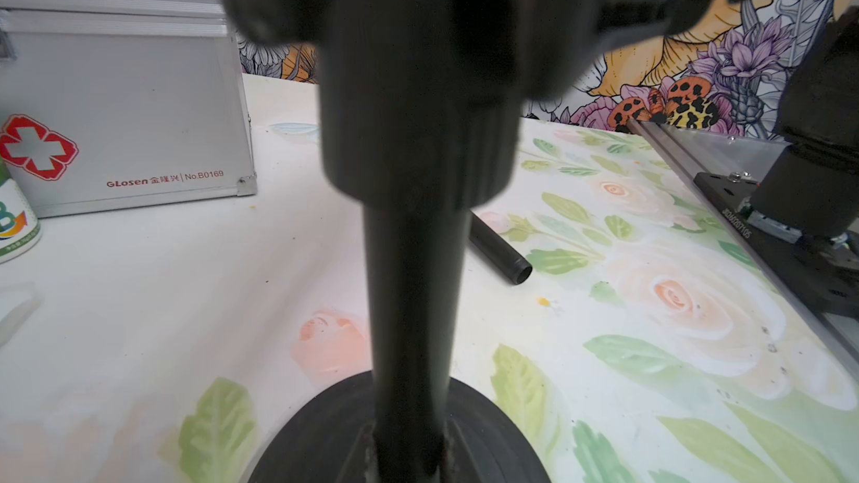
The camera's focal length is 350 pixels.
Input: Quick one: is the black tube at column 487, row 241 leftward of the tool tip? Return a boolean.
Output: False
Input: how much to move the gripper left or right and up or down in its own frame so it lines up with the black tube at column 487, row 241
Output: Right 0.054m, down 0.023m
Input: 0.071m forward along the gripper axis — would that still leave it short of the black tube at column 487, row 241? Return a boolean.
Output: True
